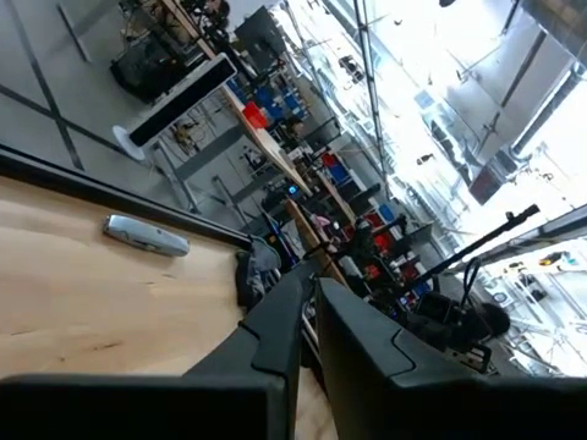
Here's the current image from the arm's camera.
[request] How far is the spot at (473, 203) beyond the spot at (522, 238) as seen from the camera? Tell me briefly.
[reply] 0.56m, approximately.
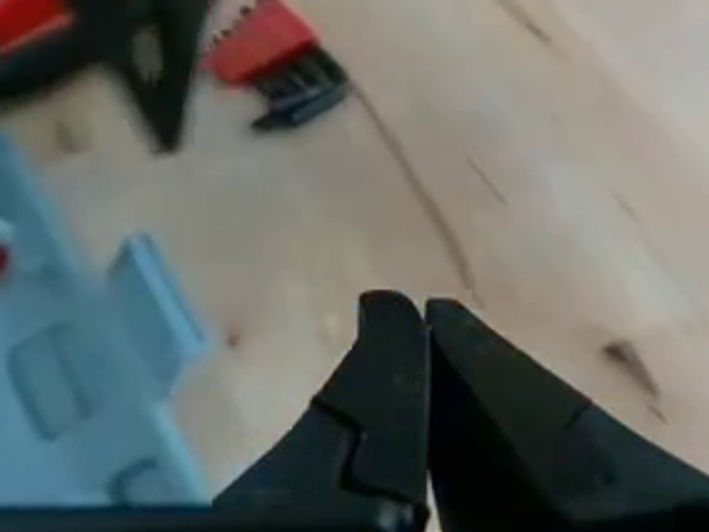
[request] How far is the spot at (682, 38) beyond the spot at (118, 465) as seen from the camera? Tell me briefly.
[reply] 0.07m, approximately.
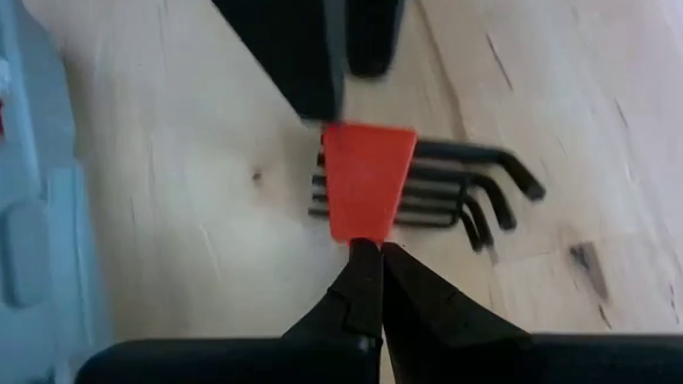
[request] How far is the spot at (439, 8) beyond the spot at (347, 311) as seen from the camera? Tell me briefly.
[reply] 0.07m, approximately.
